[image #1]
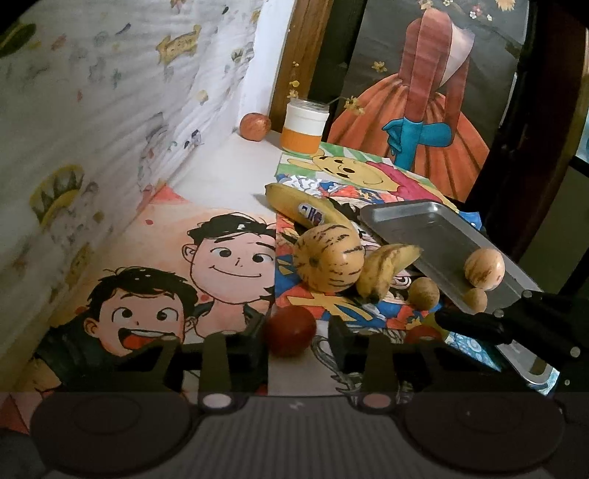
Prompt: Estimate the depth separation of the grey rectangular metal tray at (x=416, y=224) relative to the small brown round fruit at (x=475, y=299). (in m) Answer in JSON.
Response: {"result_m": 0.137}

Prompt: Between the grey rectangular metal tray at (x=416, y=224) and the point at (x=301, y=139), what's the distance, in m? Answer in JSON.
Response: {"result_m": 0.273}

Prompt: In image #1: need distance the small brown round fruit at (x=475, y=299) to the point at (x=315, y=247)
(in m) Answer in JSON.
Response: {"result_m": 0.174}

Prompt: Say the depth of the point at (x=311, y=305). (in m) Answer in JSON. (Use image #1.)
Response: {"result_m": 0.195}

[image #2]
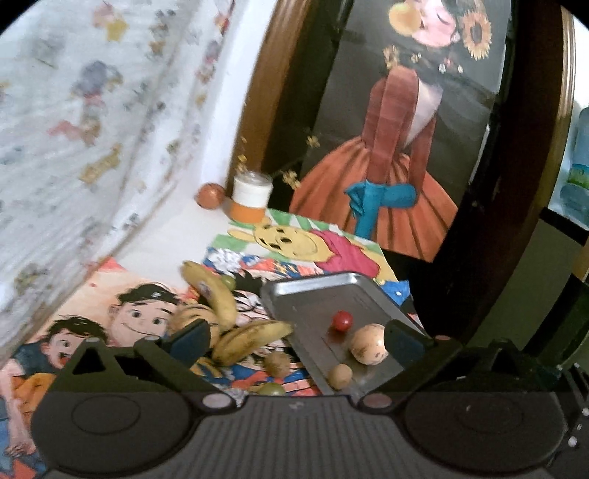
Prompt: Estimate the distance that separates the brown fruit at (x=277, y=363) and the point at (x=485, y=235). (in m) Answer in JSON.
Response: {"result_m": 0.963}

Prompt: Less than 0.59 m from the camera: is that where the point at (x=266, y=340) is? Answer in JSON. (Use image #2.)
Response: {"result": true}

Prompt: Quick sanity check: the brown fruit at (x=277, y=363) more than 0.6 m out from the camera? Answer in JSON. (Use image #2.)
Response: {"result": false}

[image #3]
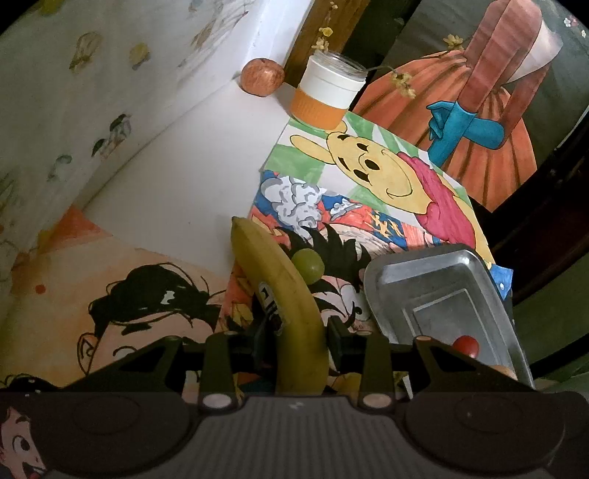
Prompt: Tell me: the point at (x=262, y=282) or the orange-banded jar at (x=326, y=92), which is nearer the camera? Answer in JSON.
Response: {"result": "point at (x=262, y=282)"}

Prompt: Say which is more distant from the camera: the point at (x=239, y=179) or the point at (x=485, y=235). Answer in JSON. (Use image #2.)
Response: {"result": "point at (x=485, y=235)"}

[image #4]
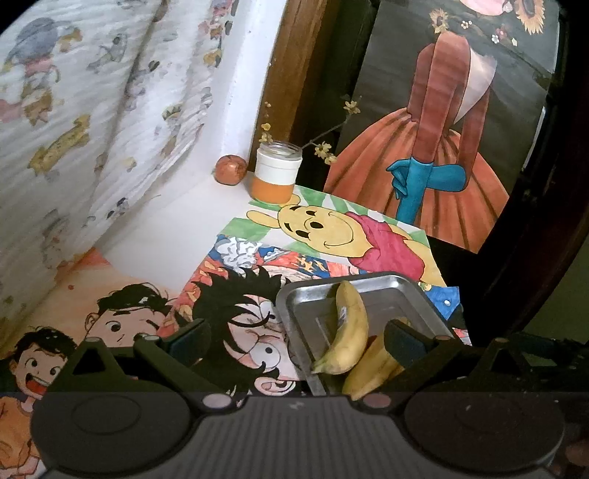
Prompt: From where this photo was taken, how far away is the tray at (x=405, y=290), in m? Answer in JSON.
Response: {"result_m": 0.359}

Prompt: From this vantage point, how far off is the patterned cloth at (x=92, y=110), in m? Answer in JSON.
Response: {"result_m": 0.164}

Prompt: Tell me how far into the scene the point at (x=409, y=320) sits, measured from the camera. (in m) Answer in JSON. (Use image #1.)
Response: {"result_m": 0.207}

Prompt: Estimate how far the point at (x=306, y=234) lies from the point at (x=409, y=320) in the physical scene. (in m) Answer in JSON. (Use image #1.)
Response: {"result_m": 0.111}

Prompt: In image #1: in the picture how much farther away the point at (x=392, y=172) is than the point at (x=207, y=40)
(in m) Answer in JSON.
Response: {"result_m": 0.379}

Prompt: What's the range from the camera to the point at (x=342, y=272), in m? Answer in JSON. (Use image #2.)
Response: {"result_m": 0.472}

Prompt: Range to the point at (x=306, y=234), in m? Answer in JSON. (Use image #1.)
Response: {"result_m": 0.196}

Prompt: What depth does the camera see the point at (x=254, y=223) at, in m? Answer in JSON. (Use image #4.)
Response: {"result_m": 0.435}

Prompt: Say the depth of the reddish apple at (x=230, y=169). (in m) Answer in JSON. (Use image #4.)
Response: {"result_m": 0.502}

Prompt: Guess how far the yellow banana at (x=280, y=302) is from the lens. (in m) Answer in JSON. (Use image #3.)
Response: {"result_m": 0.140}

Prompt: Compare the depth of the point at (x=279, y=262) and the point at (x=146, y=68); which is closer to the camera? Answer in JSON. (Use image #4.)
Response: {"result": "point at (x=146, y=68)"}

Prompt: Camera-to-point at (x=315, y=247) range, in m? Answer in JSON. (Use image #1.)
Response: {"result_m": 0.188}

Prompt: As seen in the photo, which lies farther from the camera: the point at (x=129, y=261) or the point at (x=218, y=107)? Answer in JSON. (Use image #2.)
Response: {"result": "point at (x=218, y=107)"}

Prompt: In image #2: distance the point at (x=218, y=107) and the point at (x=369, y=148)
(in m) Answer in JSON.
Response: {"result_m": 0.486}

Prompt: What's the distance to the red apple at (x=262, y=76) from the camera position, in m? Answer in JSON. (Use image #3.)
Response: {"result_m": 0.326}

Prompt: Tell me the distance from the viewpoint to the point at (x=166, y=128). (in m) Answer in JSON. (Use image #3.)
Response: {"result_m": 0.239}

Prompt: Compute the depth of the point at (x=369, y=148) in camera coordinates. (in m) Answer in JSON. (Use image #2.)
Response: {"result_m": 0.813}

